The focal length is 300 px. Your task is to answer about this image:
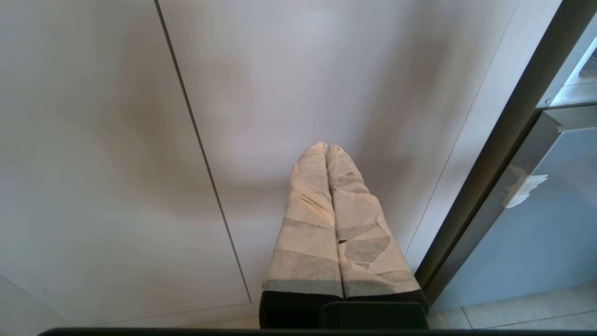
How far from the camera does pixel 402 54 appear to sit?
0.418 metres

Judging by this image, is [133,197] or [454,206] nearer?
[133,197]

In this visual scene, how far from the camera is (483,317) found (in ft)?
3.290

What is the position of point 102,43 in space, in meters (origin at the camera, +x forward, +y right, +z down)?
(0.339, -0.223, -0.147)

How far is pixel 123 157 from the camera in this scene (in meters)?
0.455

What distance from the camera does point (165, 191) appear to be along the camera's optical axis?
1.712ft

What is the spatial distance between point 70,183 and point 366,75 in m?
0.485

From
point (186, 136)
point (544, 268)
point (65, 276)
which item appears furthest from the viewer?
point (544, 268)

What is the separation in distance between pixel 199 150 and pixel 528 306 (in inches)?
47.24

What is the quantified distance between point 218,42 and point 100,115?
19.2cm

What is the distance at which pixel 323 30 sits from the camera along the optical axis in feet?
1.230

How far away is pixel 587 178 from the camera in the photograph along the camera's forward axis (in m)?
0.564

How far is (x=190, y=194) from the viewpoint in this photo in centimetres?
54.0

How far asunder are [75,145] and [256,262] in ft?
1.549

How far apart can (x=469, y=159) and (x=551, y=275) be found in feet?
2.142

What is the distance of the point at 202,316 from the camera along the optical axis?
3.065ft

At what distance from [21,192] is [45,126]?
0.151 meters

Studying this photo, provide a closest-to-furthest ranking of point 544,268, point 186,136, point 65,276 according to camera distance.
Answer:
1. point 186,136
2. point 65,276
3. point 544,268

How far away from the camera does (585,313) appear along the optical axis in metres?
0.999

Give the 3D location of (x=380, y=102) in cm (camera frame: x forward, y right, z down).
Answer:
(46.9, 12.8, -10.9)

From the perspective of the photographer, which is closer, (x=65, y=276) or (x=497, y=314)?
(x=65, y=276)

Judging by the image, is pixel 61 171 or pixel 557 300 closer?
pixel 61 171

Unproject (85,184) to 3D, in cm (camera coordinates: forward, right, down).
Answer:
(47.8, -34.2, 2.0)
